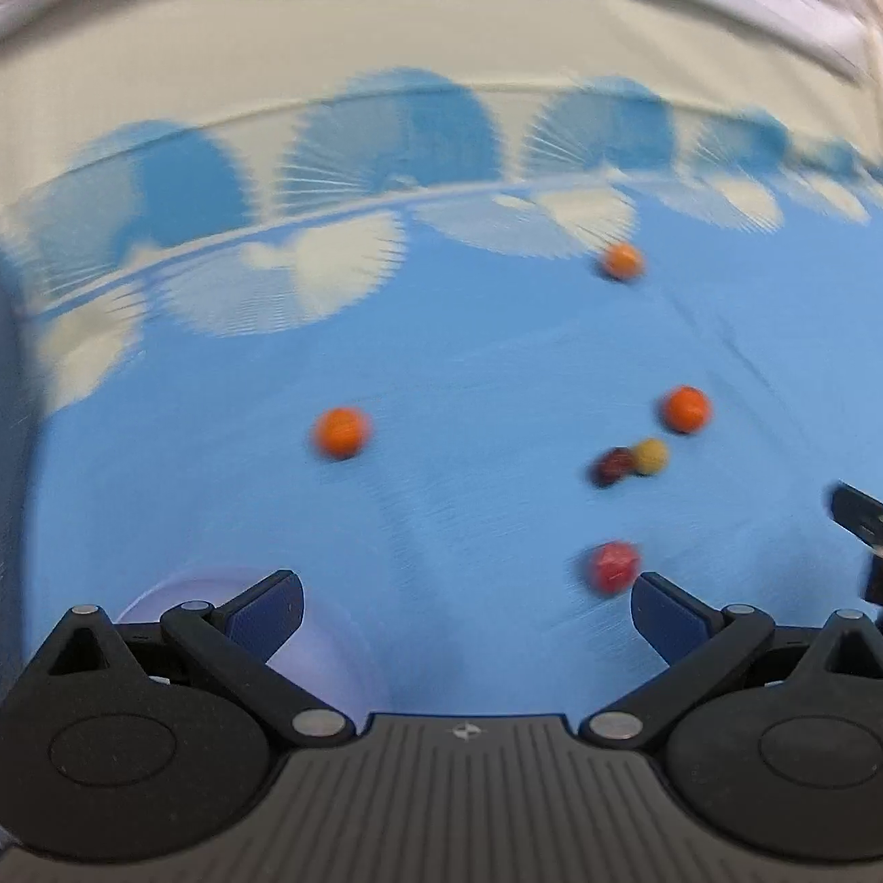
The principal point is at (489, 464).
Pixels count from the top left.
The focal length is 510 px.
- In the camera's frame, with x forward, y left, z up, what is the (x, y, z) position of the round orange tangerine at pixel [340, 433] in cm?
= (35.9, 9.5, 1.4)
